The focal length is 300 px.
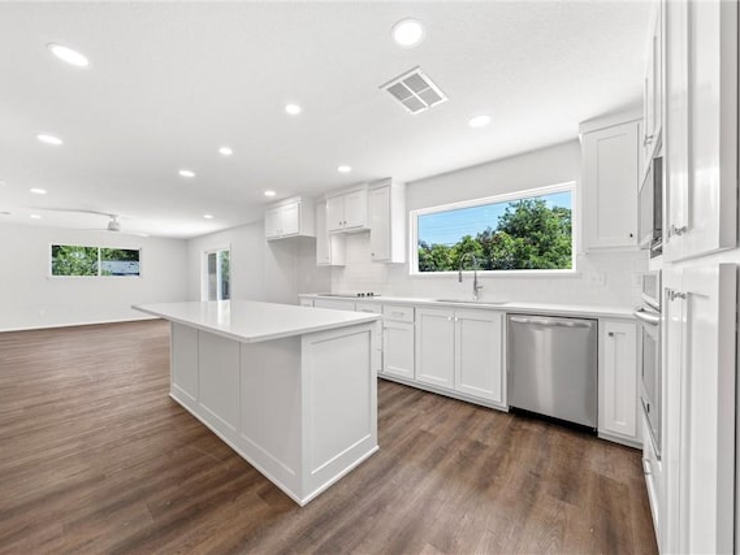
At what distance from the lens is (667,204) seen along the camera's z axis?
1.03 meters

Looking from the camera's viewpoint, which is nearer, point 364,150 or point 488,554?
point 488,554

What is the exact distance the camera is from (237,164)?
3.38 meters

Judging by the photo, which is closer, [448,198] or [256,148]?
[256,148]

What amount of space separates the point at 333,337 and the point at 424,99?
5.70 ft

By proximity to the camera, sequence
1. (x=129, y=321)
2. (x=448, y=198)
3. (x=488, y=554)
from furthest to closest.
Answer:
1. (x=129, y=321)
2. (x=448, y=198)
3. (x=488, y=554)

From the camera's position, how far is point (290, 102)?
85.1 inches

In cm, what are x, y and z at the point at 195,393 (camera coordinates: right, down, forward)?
(-149, 99, 258)

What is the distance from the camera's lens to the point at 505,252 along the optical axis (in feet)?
10.6

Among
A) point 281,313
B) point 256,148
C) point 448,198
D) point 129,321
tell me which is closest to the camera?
point 281,313

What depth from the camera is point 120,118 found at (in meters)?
2.36

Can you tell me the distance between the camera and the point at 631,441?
205 centimetres

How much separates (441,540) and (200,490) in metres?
1.29

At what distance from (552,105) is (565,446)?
242cm

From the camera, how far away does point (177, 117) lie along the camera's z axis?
2359 millimetres

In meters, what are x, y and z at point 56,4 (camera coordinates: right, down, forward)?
(-1.42, -1.24, 1.37)

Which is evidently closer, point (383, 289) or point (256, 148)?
point (256, 148)

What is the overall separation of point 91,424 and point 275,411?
187 centimetres

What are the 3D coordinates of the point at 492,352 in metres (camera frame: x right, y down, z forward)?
(1.06, 0.66, 2.62)

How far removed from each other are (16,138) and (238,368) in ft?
9.72

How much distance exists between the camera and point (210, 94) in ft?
6.75

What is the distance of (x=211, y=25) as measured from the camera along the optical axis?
149cm

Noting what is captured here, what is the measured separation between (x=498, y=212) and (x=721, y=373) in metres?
3.03
